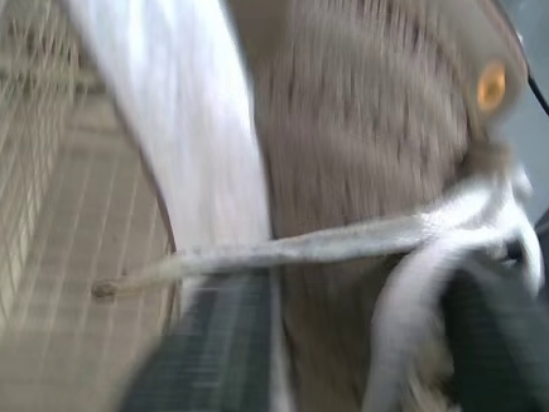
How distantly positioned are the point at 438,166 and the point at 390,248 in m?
0.024

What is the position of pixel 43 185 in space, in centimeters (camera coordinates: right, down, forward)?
(-12.4, -1.1, 27.5)

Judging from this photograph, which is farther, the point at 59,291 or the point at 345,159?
the point at 59,291

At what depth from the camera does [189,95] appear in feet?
0.330

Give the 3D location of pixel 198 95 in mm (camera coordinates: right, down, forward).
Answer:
(-15, -22, 100)

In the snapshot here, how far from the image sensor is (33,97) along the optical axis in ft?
0.994

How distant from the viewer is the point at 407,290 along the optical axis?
0.078 metres

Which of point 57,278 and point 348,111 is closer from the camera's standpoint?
point 348,111

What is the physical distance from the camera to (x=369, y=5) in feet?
0.329

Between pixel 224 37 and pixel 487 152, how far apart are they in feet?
0.188

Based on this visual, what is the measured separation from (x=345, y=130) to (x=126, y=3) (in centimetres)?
5.0

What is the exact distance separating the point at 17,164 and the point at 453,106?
24.8cm

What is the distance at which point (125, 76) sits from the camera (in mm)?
102

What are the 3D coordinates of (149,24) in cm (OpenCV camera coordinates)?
(-2.5, -3.6, 10.2)

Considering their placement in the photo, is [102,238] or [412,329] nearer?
[412,329]

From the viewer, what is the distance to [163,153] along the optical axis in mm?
100

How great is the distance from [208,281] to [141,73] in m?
0.046

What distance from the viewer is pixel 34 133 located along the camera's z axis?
0.955 feet

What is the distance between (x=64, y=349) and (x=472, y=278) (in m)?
0.212

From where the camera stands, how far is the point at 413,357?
7.9 cm

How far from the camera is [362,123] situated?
9.7 centimetres
